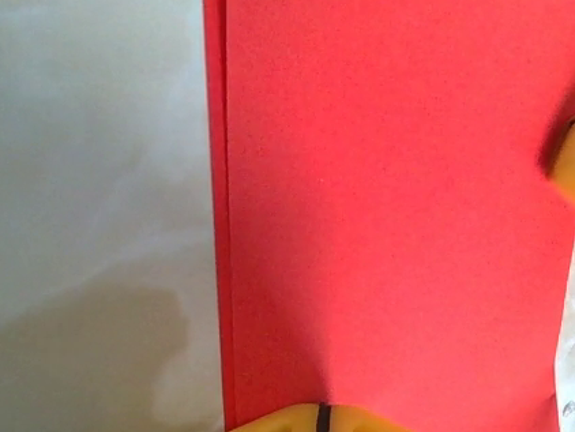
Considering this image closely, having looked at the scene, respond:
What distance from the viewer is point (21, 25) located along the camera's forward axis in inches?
1.87

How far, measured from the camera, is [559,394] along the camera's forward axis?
0.146 meters

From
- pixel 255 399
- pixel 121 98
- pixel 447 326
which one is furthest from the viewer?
pixel 447 326

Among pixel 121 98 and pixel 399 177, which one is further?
pixel 399 177

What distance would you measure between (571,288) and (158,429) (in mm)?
106

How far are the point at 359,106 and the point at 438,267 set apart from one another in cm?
3.6

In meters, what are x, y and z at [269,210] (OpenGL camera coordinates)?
(-0.002, 0.001, -0.068)

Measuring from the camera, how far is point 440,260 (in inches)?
3.63

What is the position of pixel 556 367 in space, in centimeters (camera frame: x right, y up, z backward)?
(7.3, -4.1, -13.9)

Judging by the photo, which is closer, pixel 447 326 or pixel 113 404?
pixel 113 404

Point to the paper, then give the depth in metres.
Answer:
[393,179], 0.079 metres

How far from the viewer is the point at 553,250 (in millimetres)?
116

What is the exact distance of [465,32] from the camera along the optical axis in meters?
0.078

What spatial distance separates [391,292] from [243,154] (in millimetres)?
38

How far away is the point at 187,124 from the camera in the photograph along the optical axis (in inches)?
2.31

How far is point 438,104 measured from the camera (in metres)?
0.080

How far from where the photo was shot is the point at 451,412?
111 millimetres
